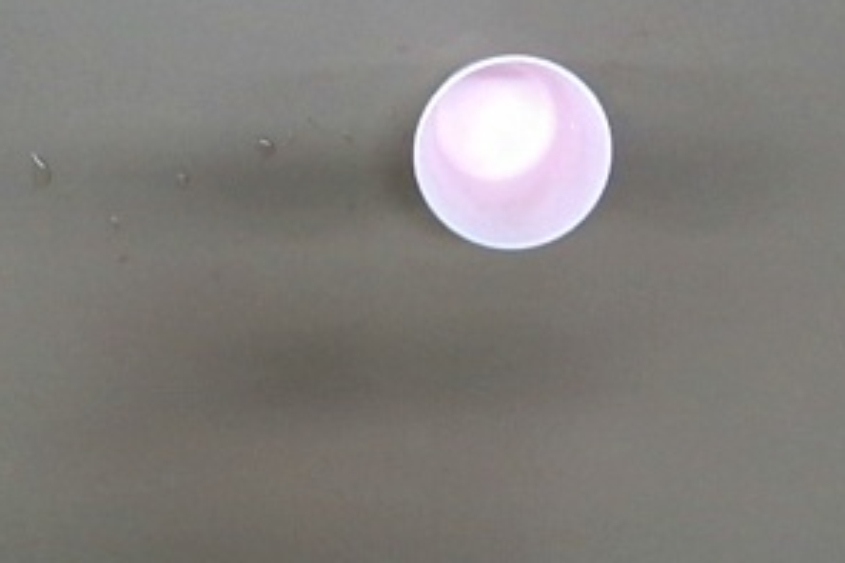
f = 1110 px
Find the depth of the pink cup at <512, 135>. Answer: 492 mm, roughly.
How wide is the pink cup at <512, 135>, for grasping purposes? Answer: Probably around 84 mm.
